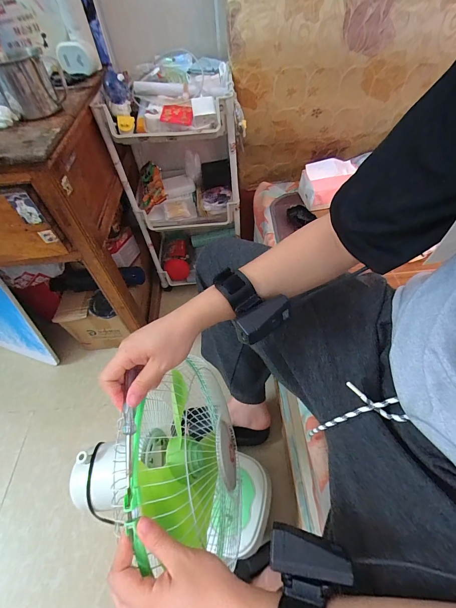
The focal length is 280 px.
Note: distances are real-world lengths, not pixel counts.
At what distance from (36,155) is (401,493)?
61.8 cm

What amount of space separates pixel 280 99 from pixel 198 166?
28.8 centimetres

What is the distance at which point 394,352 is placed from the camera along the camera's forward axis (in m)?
0.339

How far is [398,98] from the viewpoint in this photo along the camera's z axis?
2.254 ft

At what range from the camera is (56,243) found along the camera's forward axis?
20.65 inches

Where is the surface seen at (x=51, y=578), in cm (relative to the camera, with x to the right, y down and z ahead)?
(-38.5, 60.0, 61.9)

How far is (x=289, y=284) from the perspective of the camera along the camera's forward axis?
35.7cm

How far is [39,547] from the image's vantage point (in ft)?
2.117

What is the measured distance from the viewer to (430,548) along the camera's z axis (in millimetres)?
270

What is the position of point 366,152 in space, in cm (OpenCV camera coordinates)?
(40.6, -44.5, 83.2)

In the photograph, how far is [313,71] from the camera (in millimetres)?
649

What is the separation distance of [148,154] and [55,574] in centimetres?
105.5

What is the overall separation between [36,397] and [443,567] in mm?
985

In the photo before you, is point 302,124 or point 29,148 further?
point 302,124

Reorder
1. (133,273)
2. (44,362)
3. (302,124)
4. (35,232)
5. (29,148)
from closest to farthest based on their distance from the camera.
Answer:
(29,148)
(35,232)
(302,124)
(133,273)
(44,362)

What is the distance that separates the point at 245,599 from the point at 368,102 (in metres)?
0.929

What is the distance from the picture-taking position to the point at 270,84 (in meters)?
0.670

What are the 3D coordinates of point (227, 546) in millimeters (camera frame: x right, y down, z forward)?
(0, 466, 546)

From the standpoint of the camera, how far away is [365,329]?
0.394 m

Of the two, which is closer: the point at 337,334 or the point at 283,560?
the point at 283,560

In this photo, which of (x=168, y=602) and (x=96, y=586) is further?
(x=96, y=586)

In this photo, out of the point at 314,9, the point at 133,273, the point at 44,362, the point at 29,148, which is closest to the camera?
the point at 29,148
